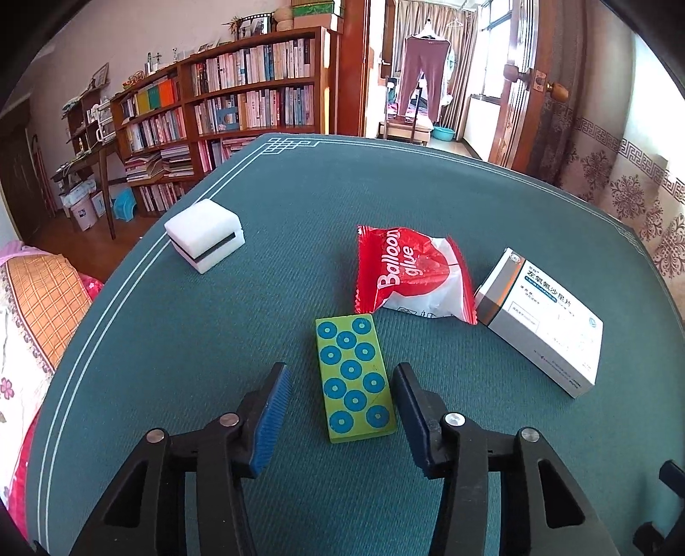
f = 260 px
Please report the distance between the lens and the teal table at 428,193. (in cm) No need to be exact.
25 cm.
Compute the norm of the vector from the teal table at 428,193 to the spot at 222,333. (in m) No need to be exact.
0.23 m.
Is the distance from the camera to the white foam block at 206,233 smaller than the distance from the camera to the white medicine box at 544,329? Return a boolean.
False
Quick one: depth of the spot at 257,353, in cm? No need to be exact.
14 cm.
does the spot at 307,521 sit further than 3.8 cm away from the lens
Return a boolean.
True
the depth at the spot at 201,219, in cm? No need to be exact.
17 cm.
